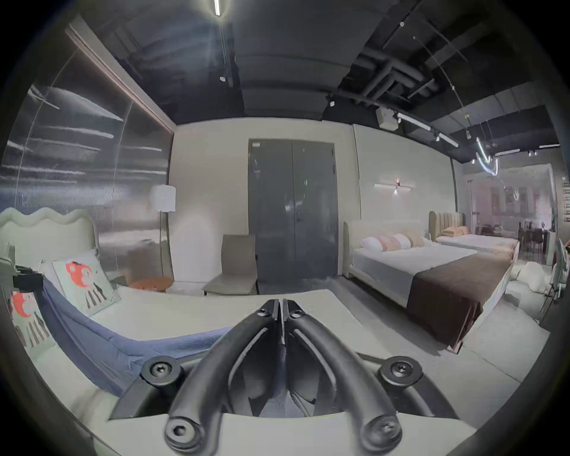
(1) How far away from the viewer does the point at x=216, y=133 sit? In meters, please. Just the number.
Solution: 2.374
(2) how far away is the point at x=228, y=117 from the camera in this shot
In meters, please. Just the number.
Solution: 2.374
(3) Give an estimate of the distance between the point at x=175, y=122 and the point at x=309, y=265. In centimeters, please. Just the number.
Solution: 353.1
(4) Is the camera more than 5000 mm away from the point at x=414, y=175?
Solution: Nope
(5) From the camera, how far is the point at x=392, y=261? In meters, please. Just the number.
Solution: 1.642
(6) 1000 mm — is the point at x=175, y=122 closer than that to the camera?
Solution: Nope
